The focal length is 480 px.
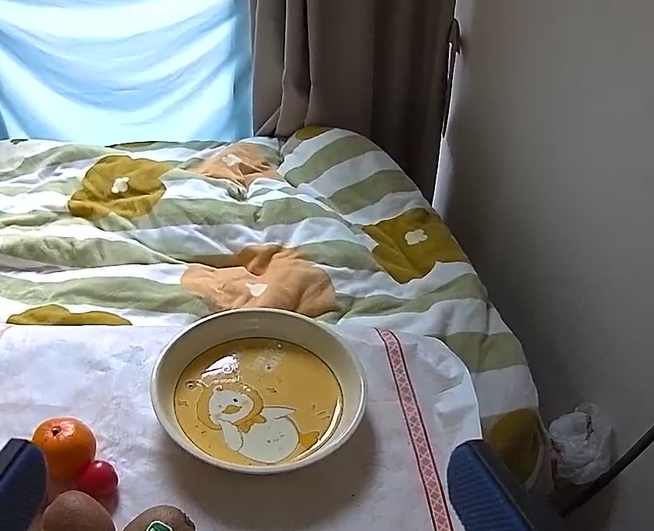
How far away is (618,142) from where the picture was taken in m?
0.765

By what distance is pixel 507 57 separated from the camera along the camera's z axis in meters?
1.108

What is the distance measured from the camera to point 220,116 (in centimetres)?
156.8

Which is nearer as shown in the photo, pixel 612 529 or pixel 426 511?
pixel 426 511

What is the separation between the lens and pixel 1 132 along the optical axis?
55.09 inches

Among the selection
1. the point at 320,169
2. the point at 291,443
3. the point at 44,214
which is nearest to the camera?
the point at 291,443

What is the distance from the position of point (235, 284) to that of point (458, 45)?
104.3 centimetres

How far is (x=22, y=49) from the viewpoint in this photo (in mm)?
1273

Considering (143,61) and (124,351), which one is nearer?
(124,351)

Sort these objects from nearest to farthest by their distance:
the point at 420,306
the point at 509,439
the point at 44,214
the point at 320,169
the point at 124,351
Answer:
the point at 124,351 < the point at 509,439 < the point at 420,306 < the point at 44,214 < the point at 320,169

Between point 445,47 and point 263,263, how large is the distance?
93.3 cm

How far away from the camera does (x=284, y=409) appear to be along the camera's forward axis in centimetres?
43.3

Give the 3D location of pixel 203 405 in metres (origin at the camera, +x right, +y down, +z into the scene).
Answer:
(-0.114, 0.131, 0.423)

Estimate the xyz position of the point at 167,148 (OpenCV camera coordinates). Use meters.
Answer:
(-0.462, -0.357, 1.341)

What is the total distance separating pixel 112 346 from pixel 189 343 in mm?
93

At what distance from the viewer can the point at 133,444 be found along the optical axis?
1.251 ft

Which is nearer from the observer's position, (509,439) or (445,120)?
(509,439)

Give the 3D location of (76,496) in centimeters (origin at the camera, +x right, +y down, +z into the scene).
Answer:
(-18.5, 17.5, 29.4)

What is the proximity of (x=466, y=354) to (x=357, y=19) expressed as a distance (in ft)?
3.163

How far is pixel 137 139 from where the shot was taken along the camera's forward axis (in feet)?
5.035

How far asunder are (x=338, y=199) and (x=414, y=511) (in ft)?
2.949

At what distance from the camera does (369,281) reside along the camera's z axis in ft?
2.972

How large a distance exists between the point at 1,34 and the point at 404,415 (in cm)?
169.1
